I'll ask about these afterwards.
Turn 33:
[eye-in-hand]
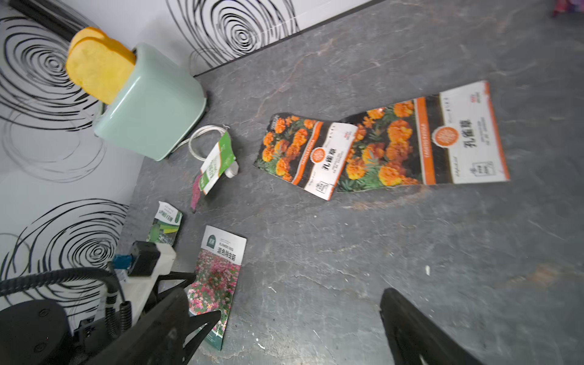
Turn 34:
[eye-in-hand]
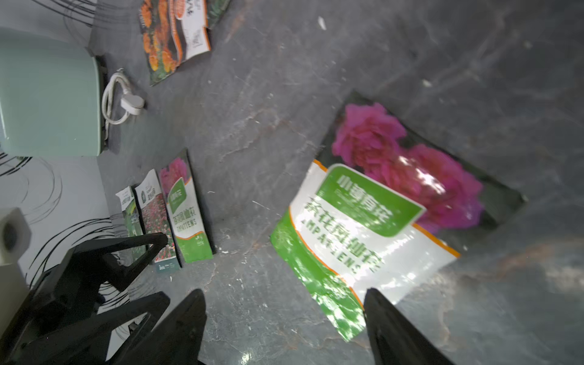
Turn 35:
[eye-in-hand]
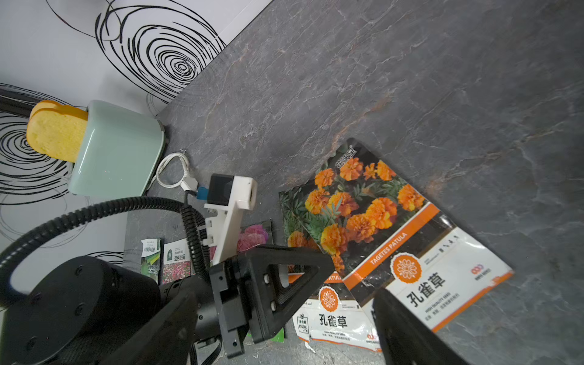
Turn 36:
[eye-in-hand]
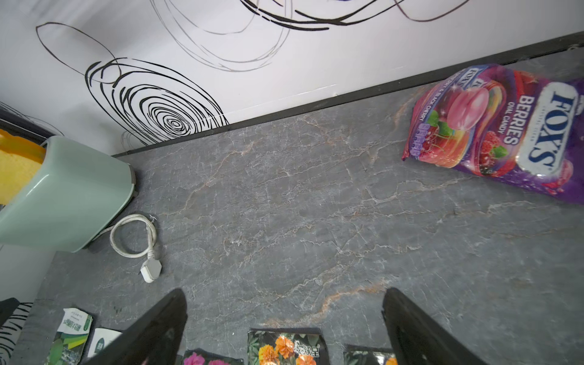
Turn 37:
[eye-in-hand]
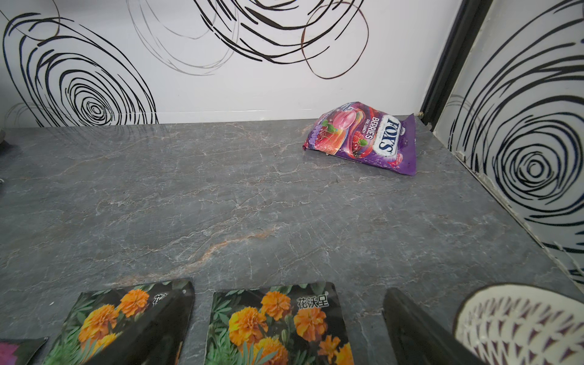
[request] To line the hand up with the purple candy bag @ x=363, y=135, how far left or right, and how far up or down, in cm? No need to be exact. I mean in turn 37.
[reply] Move 12 centimeters to the right and 0 centimeters up to align with the purple candy bag @ x=363, y=135.
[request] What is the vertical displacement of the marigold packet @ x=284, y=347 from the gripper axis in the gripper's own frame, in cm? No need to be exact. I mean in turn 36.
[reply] Jog 20 centimeters down.
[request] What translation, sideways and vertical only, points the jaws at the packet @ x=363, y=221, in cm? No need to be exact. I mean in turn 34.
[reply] 5 centimeters to the right and 0 centimeters up should do it.
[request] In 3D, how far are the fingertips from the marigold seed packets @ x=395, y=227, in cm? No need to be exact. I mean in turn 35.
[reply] Distance is 15 centimeters.
